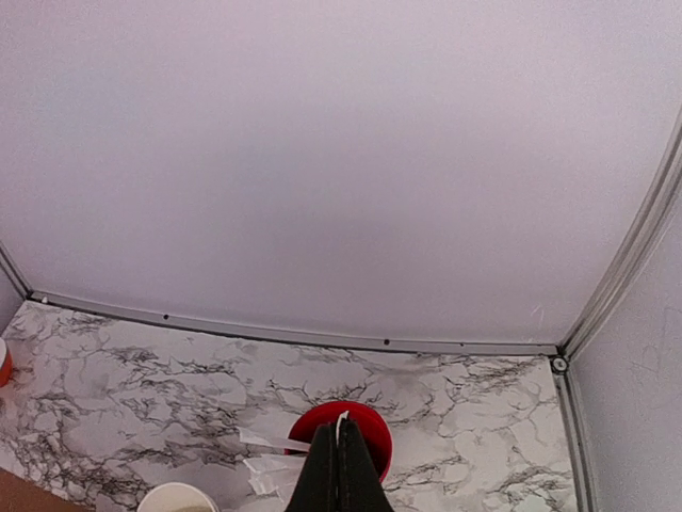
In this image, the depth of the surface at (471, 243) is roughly 46 cm.
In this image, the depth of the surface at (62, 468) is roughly 39 cm.
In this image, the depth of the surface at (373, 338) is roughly 61 cm.
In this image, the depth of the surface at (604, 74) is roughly 29 cm.
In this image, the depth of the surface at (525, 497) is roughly 38 cm.
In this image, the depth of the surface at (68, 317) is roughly 62 cm.
